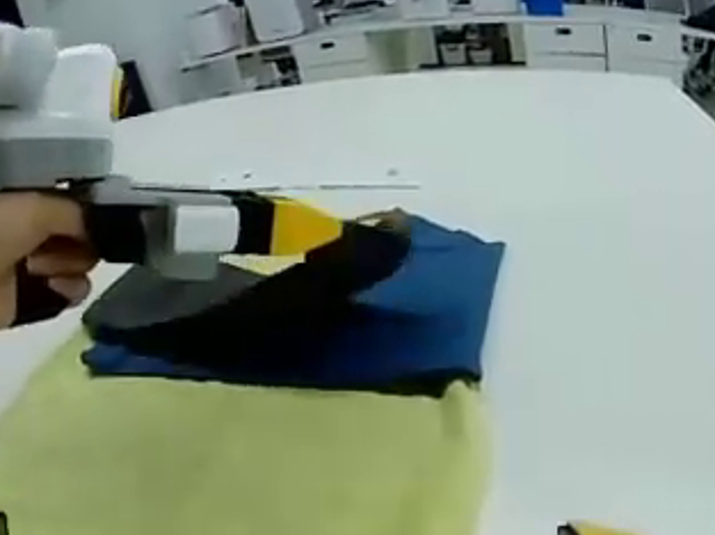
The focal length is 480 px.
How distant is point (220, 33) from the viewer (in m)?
2.389

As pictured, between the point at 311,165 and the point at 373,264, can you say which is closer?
the point at 373,264

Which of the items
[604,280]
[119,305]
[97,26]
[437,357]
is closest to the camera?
[437,357]

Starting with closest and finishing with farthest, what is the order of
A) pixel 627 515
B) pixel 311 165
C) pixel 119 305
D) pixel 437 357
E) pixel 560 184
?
pixel 627 515 → pixel 437 357 → pixel 119 305 → pixel 560 184 → pixel 311 165

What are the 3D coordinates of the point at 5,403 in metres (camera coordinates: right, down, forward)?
(-0.286, 0.111, 0.307)

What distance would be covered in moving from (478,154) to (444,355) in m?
0.360

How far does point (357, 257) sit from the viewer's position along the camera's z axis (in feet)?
0.847

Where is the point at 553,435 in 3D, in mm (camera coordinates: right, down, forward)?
(109, 87, 233)

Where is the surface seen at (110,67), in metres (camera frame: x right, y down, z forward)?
(-0.104, -0.091, 0.178)

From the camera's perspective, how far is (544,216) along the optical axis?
1.396 feet

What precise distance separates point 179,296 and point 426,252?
0.692 ft

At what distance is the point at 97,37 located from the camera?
2465 millimetres

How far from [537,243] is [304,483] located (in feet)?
0.895

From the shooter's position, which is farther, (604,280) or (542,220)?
(542,220)

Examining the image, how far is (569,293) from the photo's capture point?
1.081 ft

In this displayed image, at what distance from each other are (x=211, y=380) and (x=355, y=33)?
225.8 cm

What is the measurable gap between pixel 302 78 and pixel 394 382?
2.365 metres

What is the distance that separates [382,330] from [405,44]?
9.176ft

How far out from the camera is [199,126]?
3.154 ft

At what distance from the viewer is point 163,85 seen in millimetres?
2672

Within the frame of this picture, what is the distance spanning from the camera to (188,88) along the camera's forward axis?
2.836m

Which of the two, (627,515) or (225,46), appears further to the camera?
(225,46)

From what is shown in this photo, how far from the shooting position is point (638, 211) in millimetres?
411
